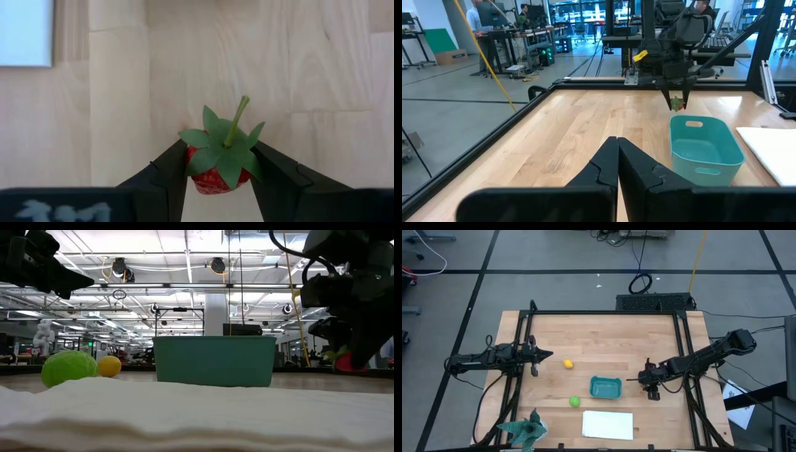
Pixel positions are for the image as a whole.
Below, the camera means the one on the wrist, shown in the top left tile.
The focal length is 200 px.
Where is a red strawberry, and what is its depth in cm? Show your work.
Position in the image: (216, 167)
Edge pixels: (218, 117), (234, 189)
Size in the image = √((234 - 218)² + (189 - 117)²) = 74 px
Real size ≈ 3.6 cm
Depth = focal length · real size / size in the image = 200 · 3.6 / 74 = 9.7 cm
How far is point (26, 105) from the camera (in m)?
0.164
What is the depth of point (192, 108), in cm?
14.1
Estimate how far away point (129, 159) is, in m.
0.149
